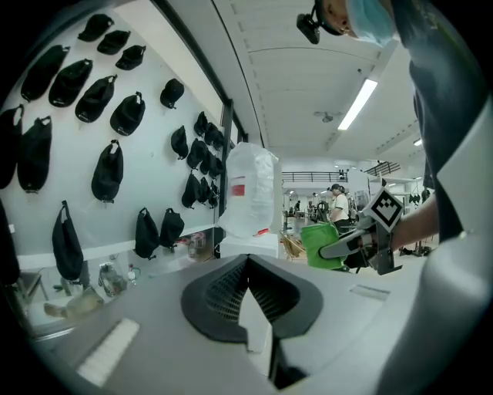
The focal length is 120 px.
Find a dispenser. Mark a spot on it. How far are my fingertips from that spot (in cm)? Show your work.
Where the fingertips would meet: pixel (254, 250), depth ≈ 11.0 cm
Dispenser: pixel (248, 248), depth ≈ 48.9 cm
Forward = object depth - fingertip depth = 48.9 - 11.0 = 37.9 cm
Right of the fingertips ≈ 0.0 cm
Down from the fingertips ≈ 17.8 cm
Total distance = sqrt(forward^2 + right^2 + down^2) = sqrt(37.9^2 + 0.0^2 + 17.8^2) = 41.9 cm
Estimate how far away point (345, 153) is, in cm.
315.3
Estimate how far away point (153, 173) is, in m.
0.583
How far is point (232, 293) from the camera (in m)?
0.077
